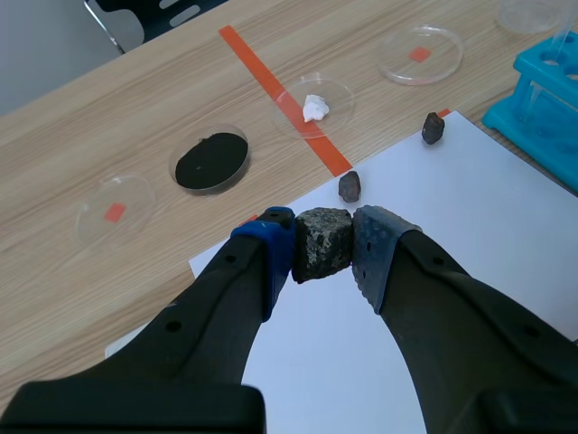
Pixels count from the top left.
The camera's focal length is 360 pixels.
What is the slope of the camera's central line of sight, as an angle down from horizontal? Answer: 57 deg
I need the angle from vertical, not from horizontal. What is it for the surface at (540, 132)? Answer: 89 deg
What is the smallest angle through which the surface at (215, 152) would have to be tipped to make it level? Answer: 3 deg
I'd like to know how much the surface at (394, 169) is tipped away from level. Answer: 1 deg
